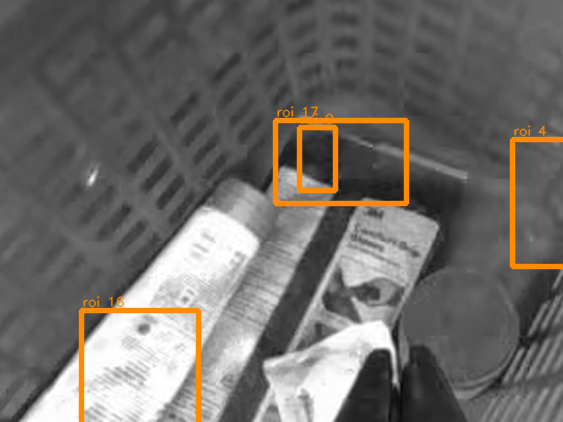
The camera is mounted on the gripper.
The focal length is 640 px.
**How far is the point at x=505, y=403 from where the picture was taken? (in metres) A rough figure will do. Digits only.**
0.36

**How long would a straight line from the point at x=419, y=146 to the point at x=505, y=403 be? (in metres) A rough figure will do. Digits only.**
0.20

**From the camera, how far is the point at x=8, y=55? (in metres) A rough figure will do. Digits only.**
0.28

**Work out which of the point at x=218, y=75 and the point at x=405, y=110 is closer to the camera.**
point at x=218, y=75

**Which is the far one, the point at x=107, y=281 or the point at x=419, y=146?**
point at x=419, y=146

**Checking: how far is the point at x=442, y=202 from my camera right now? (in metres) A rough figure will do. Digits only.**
0.45

